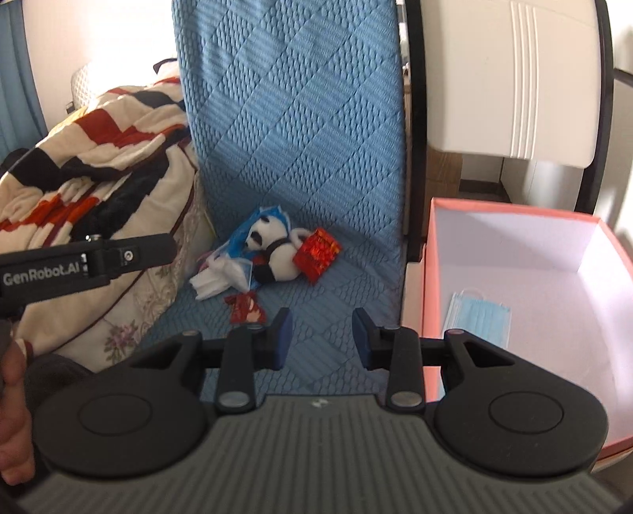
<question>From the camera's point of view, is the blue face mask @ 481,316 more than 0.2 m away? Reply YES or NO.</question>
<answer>YES</answer>
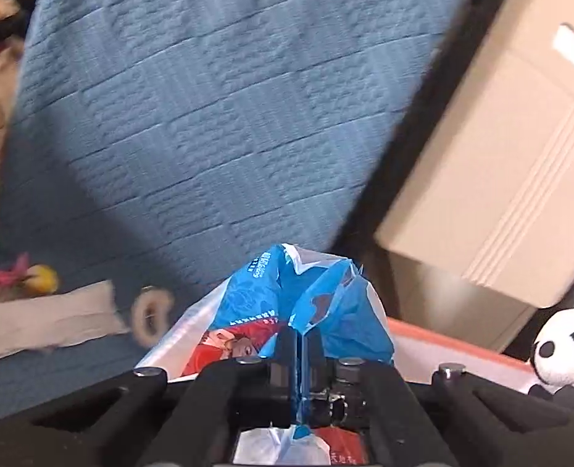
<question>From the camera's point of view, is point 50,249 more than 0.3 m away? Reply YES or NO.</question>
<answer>YES</answer>
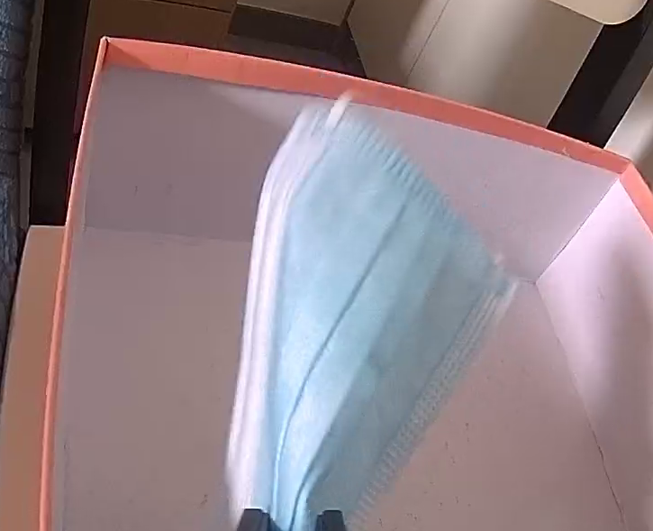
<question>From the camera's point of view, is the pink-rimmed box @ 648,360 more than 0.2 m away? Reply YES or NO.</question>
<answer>YES</answer>
